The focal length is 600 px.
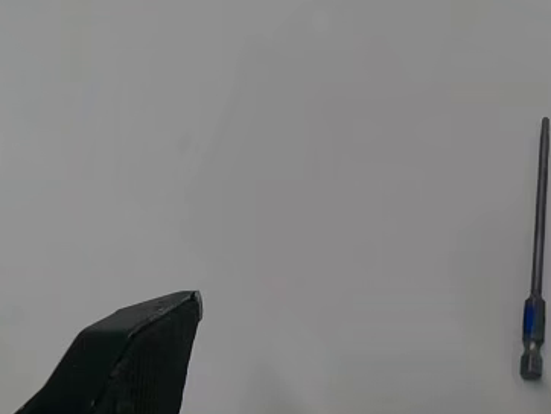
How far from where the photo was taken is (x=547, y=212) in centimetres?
19.1

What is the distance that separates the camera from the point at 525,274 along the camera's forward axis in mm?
181

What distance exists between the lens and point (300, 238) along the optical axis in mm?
189

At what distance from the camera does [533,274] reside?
0.18 metres

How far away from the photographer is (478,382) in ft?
0.53

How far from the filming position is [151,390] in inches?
3.14
